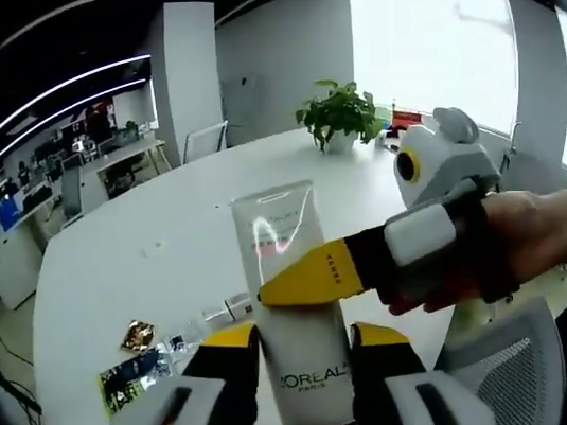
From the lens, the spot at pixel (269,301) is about 102mm away.
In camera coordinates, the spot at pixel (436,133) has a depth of 131mm.
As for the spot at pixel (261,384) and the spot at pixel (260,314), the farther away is the spot at pixel (261,384).
